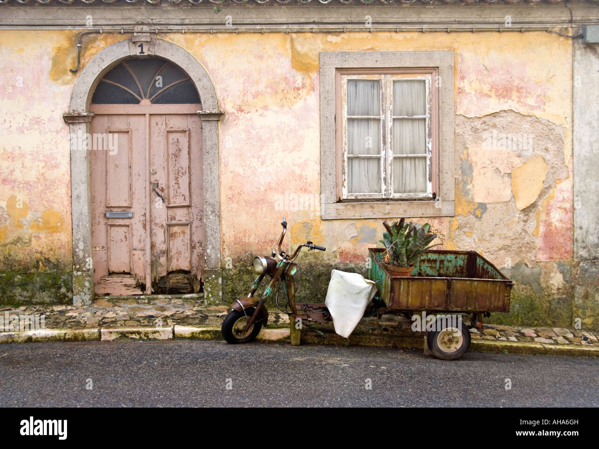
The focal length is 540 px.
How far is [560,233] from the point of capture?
7.56 m

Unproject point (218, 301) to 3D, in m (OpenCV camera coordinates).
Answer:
(-1.11, 1.07, 7.49)

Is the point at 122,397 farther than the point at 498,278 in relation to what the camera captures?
No

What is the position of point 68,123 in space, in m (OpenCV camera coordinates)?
(-3.12, -1.36, 7.31)

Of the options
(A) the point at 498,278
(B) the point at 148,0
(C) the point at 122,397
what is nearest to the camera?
(C) the point at 122,397

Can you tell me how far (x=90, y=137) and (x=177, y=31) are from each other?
1.88m

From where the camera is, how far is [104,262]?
773 centimetres

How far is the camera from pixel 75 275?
7389mm

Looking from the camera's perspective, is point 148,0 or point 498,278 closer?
point 498,278

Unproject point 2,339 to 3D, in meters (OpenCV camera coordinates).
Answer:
(-3.43, 1.33, 6.25)

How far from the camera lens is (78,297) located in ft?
24.2

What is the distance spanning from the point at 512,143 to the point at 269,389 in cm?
494

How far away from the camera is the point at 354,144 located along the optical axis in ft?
24.8

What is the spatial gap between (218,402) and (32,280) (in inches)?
165

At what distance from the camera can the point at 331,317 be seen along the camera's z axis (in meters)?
6.09

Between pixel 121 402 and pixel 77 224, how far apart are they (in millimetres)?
3623

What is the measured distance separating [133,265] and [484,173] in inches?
202

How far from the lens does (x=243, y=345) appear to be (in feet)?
20.1

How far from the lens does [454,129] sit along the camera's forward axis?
24.5 feet

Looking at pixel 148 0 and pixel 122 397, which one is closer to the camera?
pixel 122 397

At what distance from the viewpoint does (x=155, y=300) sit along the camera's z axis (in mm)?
7628

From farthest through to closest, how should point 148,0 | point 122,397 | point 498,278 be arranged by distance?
point 148,0 > point 498,278 > point 122,397

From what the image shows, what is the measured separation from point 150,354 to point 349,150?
3783 millimetres
